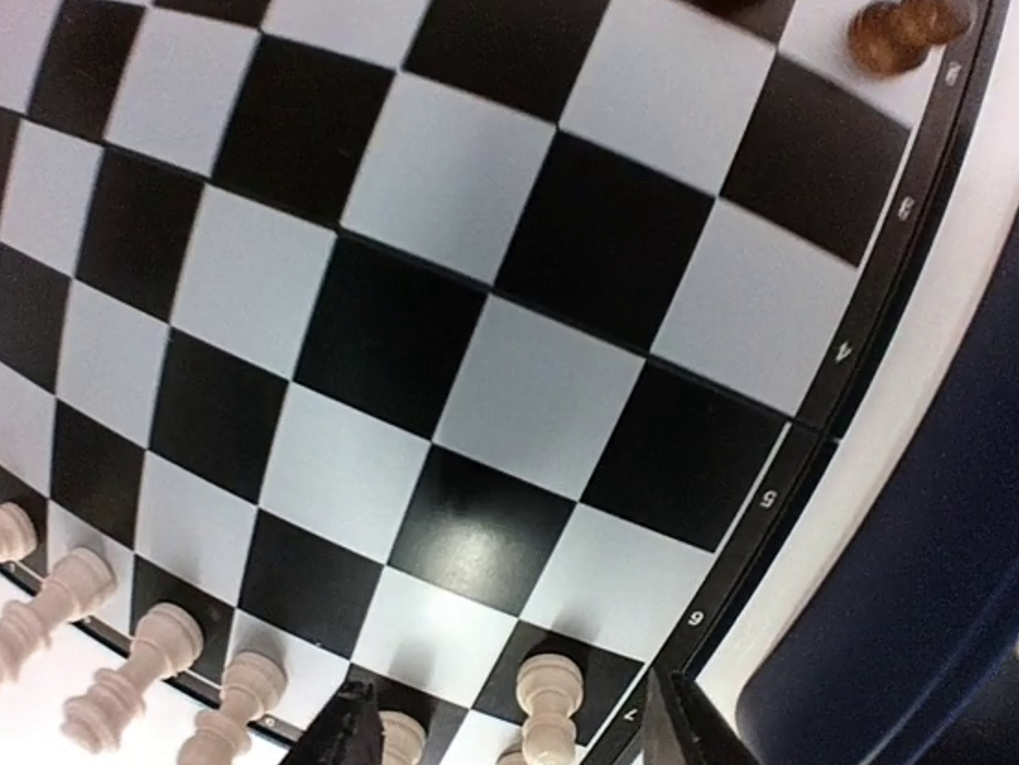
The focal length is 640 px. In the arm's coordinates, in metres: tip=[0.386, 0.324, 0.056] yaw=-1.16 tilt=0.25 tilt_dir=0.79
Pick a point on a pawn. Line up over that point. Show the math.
Pawn: pixel (167, 643)
Spot straight below the gripper: (529, 588)
Gap right in the image ≈ -0.089 m
Gap up in the image ≈ -0.020 m
Image right, in the arm's axes = (cos(yaw), sin(yaw)) = (cos(-1.16), sin(-1.16)) = (0.399, -0.917)
Image up, in the arm's axes = (-sin(yaw), cos(yaw)) = (0.917, 0.399)
Move = gap right × image right + gap up × image up = -0.089 × (0.399, -0.917) + (-0.020) × (0.917, 0.399) = (-0.054, 0.074) m
Goal = tip + move = (0.386, 0.324) + (-0.054, 0.074) = (0.332, 0.398) m
Length of the move = √((-0.054)² + 0.074²) = 0.092 m
Lined up already (within 0.02 m)? 0.092 ≥ 0.02, so no
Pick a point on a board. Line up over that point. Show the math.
Board: pixel (412, 294)
Spot straight below the gripper: (529, 588)
Gap right in the image ≈ -0.021 m
Gap up in the image ≈ 0.062 m
Image right, in the arm's axes = (cos(yaw), sin(yaw)) = (cos(-1.16), sin(-1.16)) = (0.399, -0.917)
Image up, in the arm's axes = (-sin(yaw), cos(yaw)) = (0.917, 0.399)
Move = gap right × image right + gap up × image up = -0.021 × (0.399, -0.917) + 0.062 × (0.917, 0.399) = (0.048, 0.044) m
Goal = tip + move = (0.386, 0.324) + (0.048, 0.044) = (0.434, 0.368) m
Length of the move = √(0.048² + 0.044²) = 0.065 m
Lined up already (within 0.02 m)? 0.065 ≥ 0.02, so no
